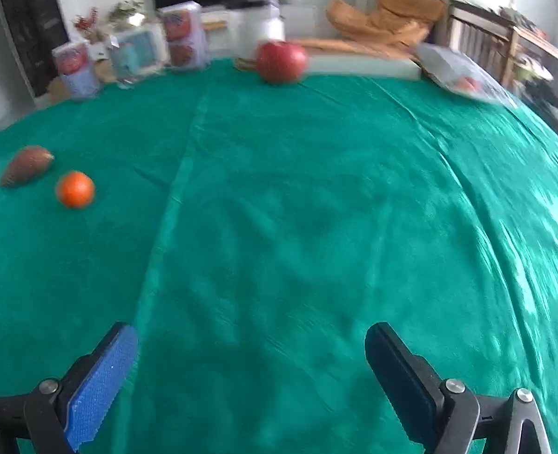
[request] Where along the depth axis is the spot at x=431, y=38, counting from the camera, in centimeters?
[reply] 175.6 centimeters.
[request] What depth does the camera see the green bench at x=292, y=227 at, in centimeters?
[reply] 18.1 centimeters.
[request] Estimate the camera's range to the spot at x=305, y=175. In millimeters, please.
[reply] 216 millimeters.
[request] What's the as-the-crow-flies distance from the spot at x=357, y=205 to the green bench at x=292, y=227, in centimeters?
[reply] 5.0 centimeters.
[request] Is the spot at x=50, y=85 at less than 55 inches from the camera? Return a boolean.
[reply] False
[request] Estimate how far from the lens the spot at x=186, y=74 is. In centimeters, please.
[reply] 40.6 centimeters.
